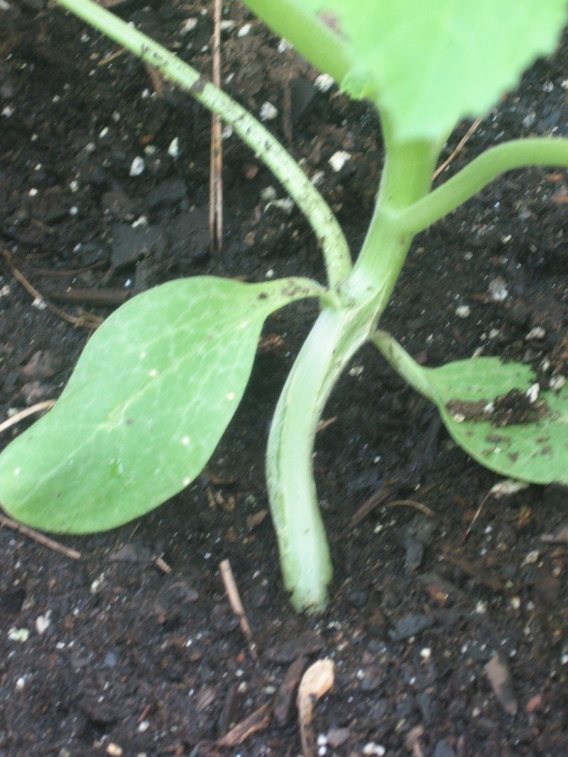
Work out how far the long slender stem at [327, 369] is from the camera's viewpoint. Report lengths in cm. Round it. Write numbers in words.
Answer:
Nineteen centimetres
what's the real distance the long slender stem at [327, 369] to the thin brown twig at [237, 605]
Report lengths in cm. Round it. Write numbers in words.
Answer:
Four centimetres
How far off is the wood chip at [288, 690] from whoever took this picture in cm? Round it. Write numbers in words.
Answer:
Nineteen centimetres
